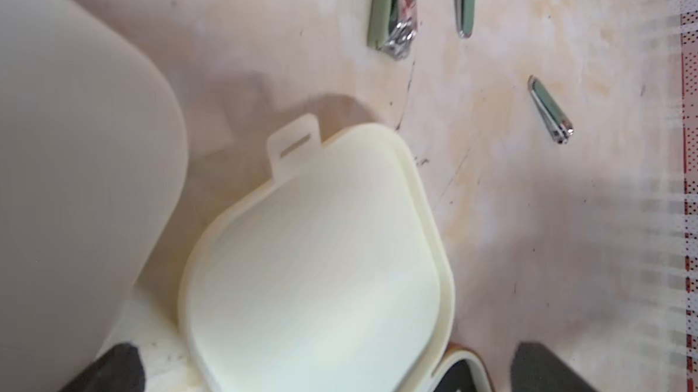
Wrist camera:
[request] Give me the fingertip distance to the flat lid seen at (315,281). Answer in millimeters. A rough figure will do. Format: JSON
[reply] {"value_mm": 54}
